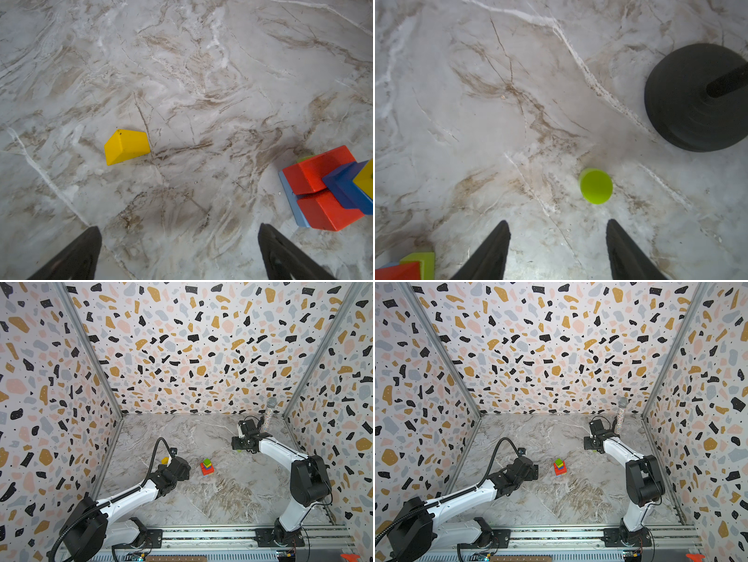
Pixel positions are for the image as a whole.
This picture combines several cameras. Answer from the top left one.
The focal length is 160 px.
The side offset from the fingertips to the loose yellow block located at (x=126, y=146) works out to 6.3 cm to the left.
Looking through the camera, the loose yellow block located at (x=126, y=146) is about 19.0 cm away.
